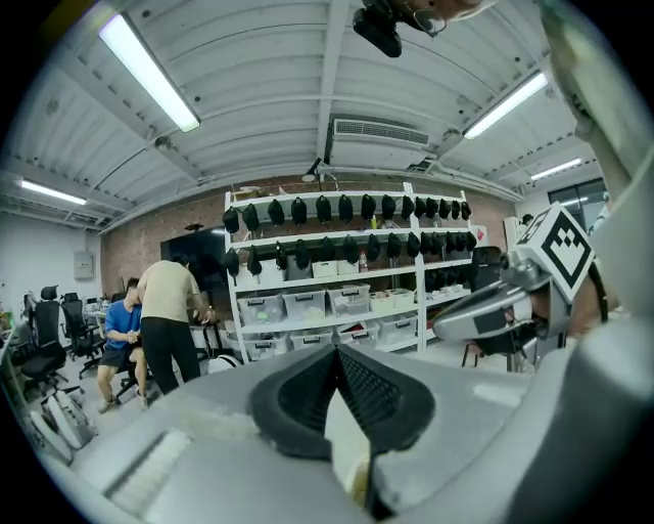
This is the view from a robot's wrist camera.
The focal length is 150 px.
**Question:** Distance from the point at x=423, y=191 to the point at x=305, y=320? Report lengths in meters. Reply in plain English.
**Answer:** Roughly 2.60 m.

**Question:** Need depth of the point at x=192, y=238 from the camera. Report lengths in meters. Reply in plain English.
**Answer:** It's about 1.44 m away.

**Question:** Tell which is farther away: the point at x=305, y=320 or the point at x=423, y=191. Reply in plain English.
**Answer:** I'd go with the point at x=423, y=191.

**Question:** Distance from the point at x=286, y=341 to the point at x=418, y=367? Report lengths in meters. Reply in plain English.
**Answer:** Best guess: 1.62 m.

**Question:** Compute the depth of the point at x=286, y=341 in camera coordinates. Report lengths in meters. Reply in plain English.
**Answer:** It's roughly 1.44 m from the lens.

**Question:** Camera-wise, the point at x=418, y=367 or the point at x=226, y=231, which is closer? Reply in plain English.
**Answer:** The point at x=418, y=367 is in front.

